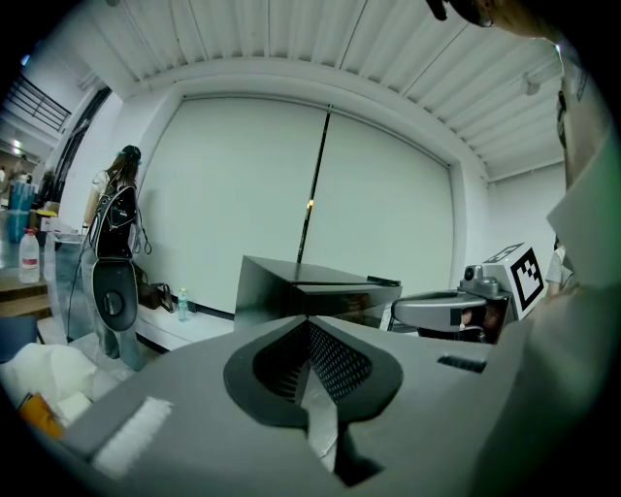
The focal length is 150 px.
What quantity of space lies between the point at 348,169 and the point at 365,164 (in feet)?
0.62

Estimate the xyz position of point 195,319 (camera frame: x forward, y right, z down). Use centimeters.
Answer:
(93.8, -90.4, 60.5)

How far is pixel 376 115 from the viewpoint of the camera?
1.12 meters

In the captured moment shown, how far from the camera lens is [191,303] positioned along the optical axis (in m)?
0.99

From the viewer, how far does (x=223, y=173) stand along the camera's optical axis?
3.407ft

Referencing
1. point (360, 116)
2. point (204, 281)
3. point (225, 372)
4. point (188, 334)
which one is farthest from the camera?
point (360, 116)

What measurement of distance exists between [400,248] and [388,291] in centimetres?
111.3

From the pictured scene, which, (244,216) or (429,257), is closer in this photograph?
(244,216)

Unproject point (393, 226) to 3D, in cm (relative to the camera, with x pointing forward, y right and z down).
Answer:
(122.3, 78.7, -17.0)

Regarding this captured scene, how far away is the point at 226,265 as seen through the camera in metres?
1.04

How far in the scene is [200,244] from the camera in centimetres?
101.3

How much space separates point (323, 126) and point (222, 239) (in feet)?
4.42

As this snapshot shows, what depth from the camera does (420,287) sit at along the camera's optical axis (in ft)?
4.06

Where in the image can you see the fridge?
[313,288]

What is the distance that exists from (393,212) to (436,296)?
1301 mm

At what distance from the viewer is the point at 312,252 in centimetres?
114.9

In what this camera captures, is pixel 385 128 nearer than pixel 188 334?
No

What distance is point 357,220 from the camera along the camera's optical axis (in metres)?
1.19
